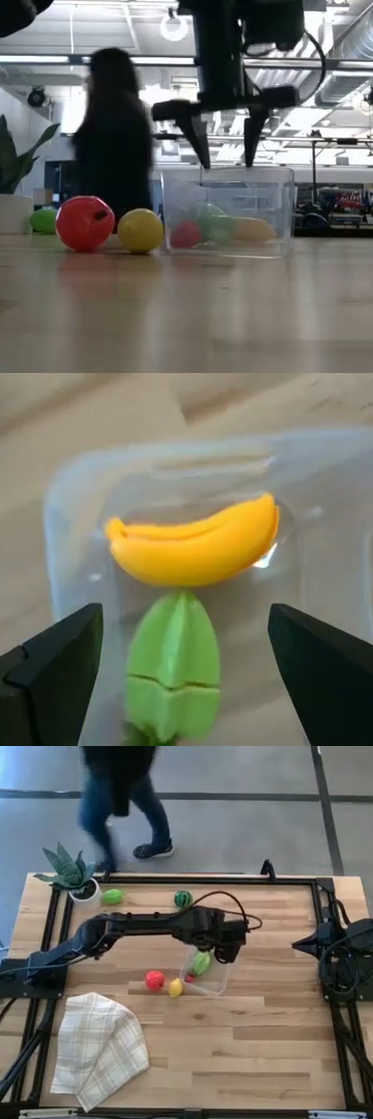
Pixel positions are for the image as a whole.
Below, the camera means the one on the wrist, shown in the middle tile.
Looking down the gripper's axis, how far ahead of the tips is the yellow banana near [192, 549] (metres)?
0.065 m more.
